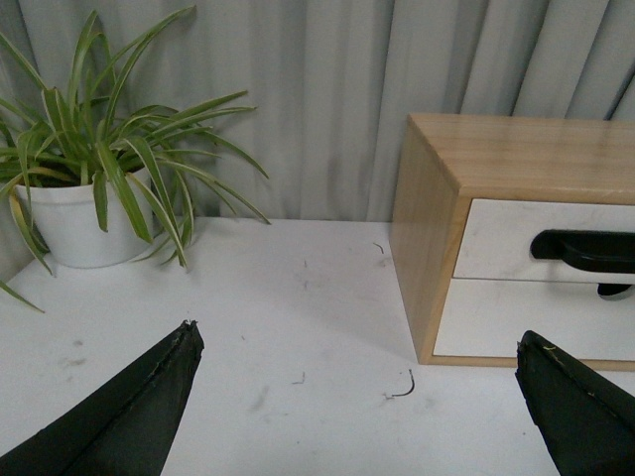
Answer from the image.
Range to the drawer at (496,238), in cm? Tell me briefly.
The drawer at (496,238) lies at roughly 34 cm from the camera.
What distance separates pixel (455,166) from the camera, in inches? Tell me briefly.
From the viewpoint of this photo, pixel (455,166) is 14 in away.
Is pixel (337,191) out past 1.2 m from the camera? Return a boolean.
False
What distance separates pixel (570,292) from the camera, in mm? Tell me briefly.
The distance from the camera to pixel (570,292) is 372 mm.
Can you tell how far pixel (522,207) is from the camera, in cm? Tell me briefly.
The range from the camera to pixel (522,207) is 33 cm.
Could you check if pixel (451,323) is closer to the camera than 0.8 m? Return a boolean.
True
